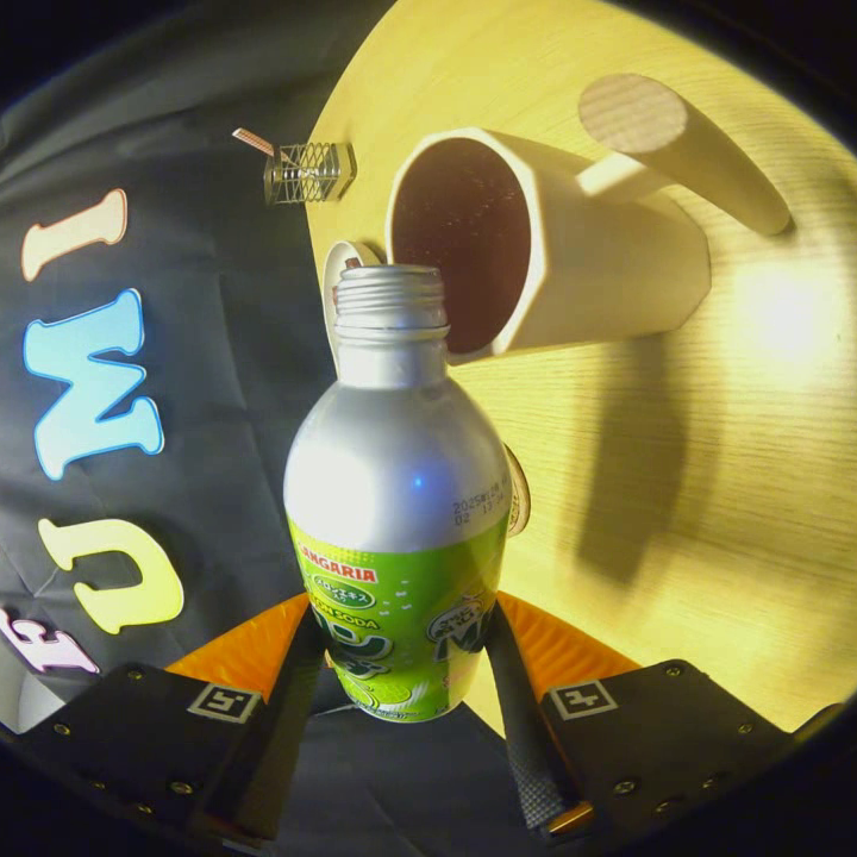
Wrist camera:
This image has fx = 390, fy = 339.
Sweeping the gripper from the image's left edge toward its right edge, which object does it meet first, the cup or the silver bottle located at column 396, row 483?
the silver bottle

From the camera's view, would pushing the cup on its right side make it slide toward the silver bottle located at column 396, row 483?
yes

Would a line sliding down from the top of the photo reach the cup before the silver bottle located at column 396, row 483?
yes

